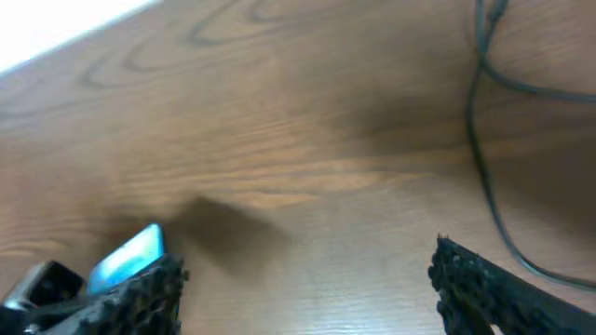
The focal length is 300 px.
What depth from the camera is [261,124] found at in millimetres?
337

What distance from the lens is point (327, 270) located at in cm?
27.7

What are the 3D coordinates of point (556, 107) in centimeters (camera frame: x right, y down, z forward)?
(21.8, -4.9, 25.0)

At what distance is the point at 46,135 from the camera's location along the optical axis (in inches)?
17.92

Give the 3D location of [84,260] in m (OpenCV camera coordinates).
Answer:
(-0.262, 0.117, 0.371)

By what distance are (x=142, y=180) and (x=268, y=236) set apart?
0.19m

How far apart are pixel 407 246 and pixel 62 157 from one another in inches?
18.55

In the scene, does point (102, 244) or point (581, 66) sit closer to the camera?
point (581, 66)

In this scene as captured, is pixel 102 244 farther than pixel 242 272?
Yes

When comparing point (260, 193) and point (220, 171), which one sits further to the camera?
point (220, 171)

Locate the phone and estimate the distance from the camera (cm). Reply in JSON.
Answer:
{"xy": [130, 255], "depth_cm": 25.8}

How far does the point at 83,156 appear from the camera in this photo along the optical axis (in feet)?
1.37

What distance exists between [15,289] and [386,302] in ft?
1.08

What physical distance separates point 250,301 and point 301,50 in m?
0.27

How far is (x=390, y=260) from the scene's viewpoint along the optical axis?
0.26 metres

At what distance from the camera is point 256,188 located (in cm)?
32.0

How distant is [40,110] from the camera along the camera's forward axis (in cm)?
47.6

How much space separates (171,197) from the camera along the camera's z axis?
352mm
